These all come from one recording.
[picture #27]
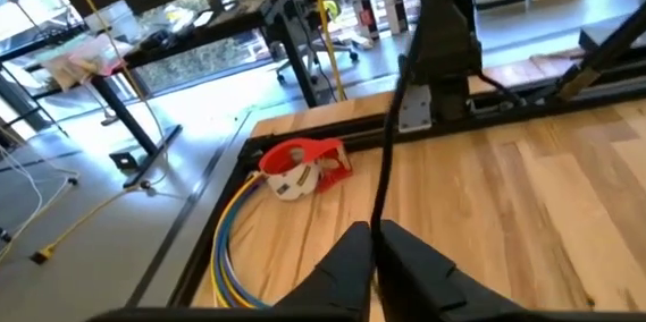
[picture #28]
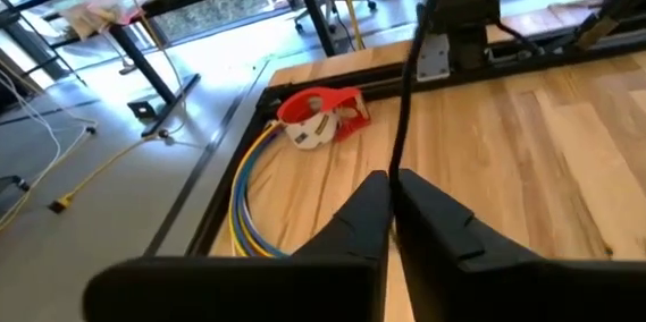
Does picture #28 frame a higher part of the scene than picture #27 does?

No.

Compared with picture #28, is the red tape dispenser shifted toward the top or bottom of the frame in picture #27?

Bottom.

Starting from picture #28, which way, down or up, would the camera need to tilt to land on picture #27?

Up.

